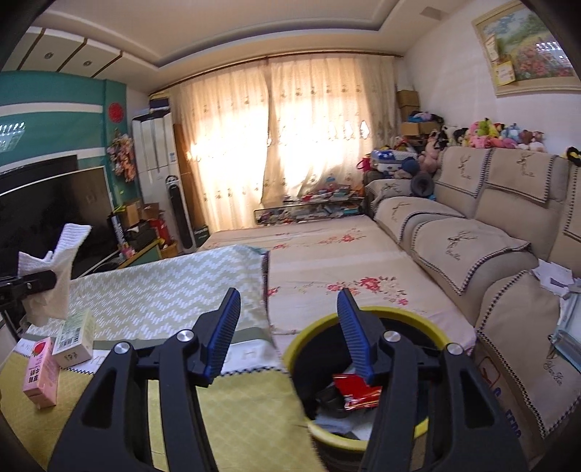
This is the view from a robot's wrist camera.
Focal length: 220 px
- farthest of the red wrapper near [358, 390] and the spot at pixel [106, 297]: spot at pixel [106, 297]
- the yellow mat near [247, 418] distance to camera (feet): 0.5
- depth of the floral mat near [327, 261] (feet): 5.2
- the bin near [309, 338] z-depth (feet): 1.0
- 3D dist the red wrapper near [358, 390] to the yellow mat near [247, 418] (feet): 0.6
